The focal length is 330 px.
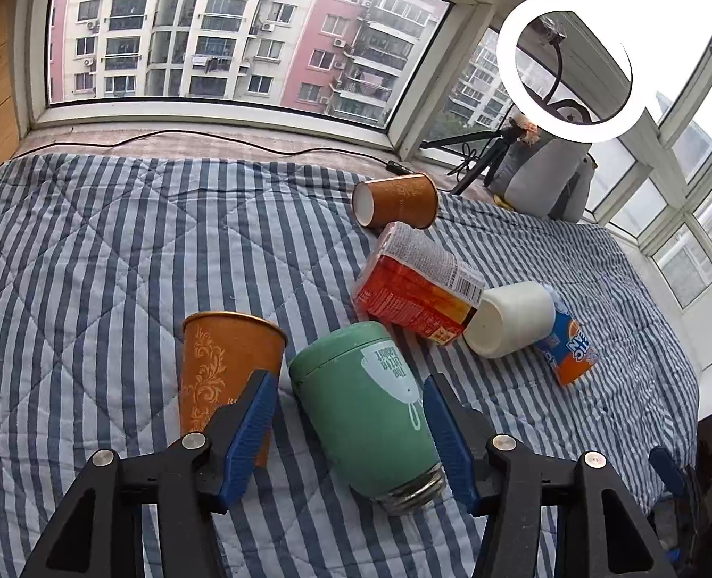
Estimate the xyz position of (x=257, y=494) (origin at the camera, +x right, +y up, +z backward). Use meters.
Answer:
(-0.064, -0.136, -0.180)

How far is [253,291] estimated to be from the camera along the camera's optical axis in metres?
0.278

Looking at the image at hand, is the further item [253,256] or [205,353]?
[253,256]

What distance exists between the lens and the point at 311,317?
0.284 meters

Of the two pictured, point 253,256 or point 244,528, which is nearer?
point 244,528

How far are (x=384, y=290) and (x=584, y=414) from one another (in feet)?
1.150

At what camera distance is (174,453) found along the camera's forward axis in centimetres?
6.7

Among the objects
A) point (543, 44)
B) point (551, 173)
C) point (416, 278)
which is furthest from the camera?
point (551, 173)

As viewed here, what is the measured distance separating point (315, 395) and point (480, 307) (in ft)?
0.648

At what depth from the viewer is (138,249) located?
0.251 meters

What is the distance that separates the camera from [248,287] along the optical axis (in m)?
0.277

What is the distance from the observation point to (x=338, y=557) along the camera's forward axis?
0.169 metres

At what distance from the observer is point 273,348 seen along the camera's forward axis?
0.628 ft

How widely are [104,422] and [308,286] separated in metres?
0.213

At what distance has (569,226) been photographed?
0.674 metres

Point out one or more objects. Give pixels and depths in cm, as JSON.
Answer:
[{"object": "orange drink bottle", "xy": [414, 284], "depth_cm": 25.7}, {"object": "orange paper cup", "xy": [226, 361], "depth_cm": 16.9}, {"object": "green steel cup", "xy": [367, 406], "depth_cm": 18.2}, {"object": "white cup", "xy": [513, 319], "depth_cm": 29.4}, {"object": "quilt", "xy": [109, 257], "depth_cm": 23.2}, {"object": "blue-orange bottle", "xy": [568, 348], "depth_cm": 32.8}]

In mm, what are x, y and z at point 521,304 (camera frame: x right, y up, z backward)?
(169, -16, -305)

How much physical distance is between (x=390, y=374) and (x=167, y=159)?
0.351 meters
